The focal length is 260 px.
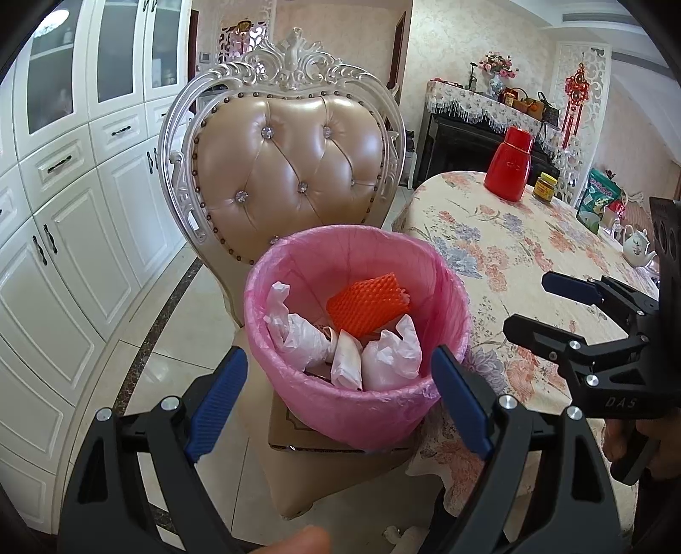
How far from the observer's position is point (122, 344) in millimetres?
953

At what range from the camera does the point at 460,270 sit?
14.62 inches

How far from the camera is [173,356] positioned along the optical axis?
97.9cm

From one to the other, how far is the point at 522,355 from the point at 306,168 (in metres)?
0.48

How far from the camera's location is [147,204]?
1.09m

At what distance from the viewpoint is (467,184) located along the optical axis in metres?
0.71

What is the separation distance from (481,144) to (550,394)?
97.39 inches

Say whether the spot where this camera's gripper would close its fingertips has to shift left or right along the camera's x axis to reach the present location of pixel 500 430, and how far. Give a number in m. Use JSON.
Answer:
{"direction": "right", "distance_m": 0.051}

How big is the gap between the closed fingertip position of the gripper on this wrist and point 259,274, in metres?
0.17

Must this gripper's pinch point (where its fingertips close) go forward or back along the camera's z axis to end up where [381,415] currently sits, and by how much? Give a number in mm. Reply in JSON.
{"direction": "forward", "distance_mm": 55}

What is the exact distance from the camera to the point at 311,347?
31.7 centimetres

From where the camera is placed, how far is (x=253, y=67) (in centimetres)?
36.5

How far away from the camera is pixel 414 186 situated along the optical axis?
2.54m

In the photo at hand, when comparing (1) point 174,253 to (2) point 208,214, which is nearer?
(2) point 208,214

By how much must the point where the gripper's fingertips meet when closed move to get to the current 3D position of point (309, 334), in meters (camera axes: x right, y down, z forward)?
(-0.036, 0.032, 0.190)

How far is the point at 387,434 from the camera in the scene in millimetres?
204

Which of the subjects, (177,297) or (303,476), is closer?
(303,476)

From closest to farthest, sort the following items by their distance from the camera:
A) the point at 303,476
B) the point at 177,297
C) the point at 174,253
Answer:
the point at 303,476, the point at 177,297, the point at 174,253

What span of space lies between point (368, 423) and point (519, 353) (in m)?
0.21

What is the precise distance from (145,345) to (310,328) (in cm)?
114.0

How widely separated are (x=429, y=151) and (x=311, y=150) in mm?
2140

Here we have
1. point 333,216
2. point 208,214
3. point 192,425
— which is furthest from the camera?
point 333,216

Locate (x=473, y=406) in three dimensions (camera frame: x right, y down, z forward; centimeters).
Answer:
(4.6, 4.3, 7.3)

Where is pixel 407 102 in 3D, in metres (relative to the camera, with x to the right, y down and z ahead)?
(0.706, -1.834, 2.186)

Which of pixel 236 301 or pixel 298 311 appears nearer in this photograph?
pixel 298 311

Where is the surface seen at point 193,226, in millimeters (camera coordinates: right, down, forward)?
(-273, -102, 434)

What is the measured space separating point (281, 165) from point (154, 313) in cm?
116.8
